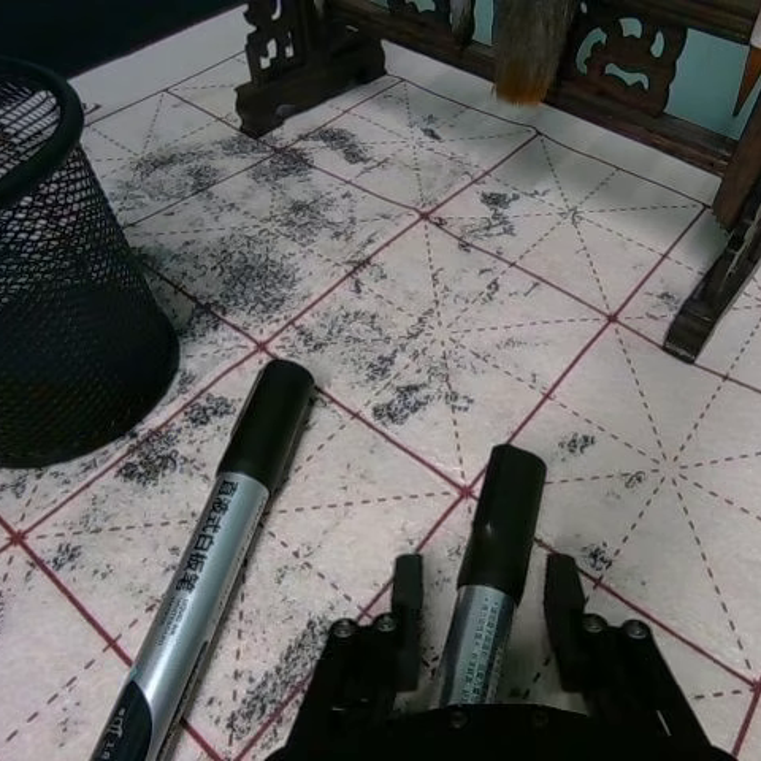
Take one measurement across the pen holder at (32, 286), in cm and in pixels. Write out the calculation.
Real span ≈ 12.0 cm
Edge pixels: (65, 80), (65, 460)
Apparent span = 460 - 80 = 380 px
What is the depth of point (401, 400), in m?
0.233
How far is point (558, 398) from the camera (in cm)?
23.5
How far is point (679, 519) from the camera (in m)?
0.205
